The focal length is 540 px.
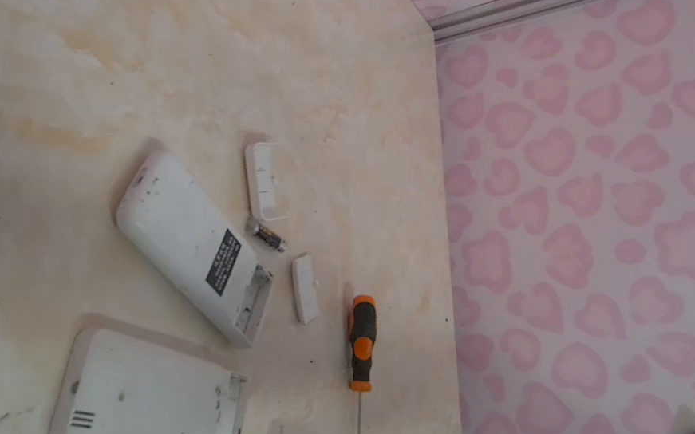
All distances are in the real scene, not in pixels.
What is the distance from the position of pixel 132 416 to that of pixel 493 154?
73.9 centimetres

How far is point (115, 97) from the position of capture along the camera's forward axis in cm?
28.6

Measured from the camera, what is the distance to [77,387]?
242 millimetres

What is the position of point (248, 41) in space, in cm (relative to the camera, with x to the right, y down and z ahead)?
(-7.9, -13.0, 40.6)

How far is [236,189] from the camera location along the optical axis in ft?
1.24

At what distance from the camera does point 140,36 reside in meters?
0.30

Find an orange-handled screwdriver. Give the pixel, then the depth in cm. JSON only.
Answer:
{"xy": [362, 340], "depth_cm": 49.9}

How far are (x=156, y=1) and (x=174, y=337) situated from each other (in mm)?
194

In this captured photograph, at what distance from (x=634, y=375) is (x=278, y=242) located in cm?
60.3

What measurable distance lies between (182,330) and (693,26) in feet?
2.67

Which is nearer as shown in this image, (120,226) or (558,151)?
(120,226)

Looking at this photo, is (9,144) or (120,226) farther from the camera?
(120,226)

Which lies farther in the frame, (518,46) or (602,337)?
(518,46)

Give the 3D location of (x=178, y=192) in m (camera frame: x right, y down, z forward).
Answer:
(-0.098, -0.014, 0.299)

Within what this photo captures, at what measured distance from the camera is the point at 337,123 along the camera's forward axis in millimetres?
534

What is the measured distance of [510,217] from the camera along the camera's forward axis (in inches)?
34.12

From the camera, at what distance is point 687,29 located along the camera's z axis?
78.6 centimetres

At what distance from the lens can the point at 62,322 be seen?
0.25 meters
